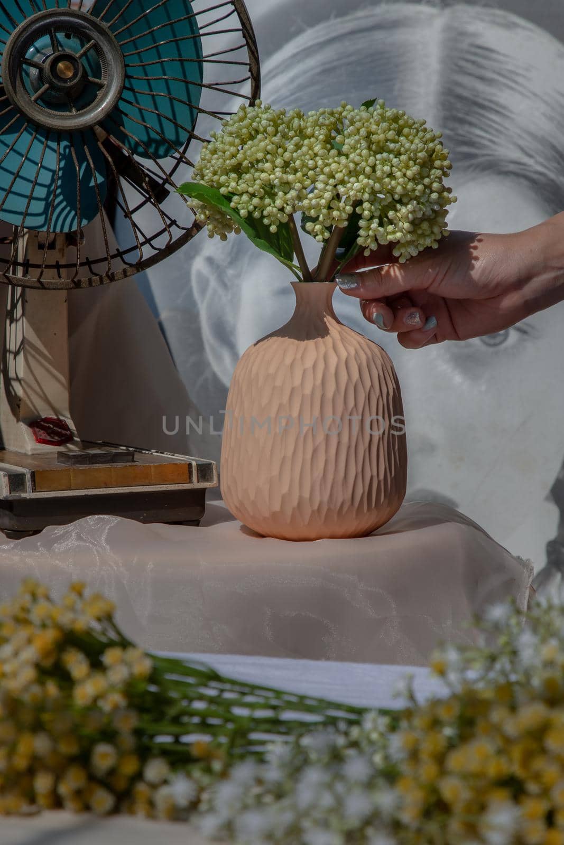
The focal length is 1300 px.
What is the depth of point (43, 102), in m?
1.101
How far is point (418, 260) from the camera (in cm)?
104.2
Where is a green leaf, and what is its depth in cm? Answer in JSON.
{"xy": [247, 224], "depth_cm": 103.0}
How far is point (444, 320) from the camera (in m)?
1.153
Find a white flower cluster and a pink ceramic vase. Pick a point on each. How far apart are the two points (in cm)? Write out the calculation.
White flower cluster: at (331, 173), depth ≈ 98.3 cm
Pink ceramic vase: at (314, 429), depth ≈ 102.5 cm
Gap in the image plane ≈ 19.4 cm
Depth gap = 102.5 - 98.3 = 4.2 cm
Straight-line distance = sqrt(gap in the image plane^2 + depth gap^2) = sqrt(19.4^2 + 4.2^2) = 19.8 cm
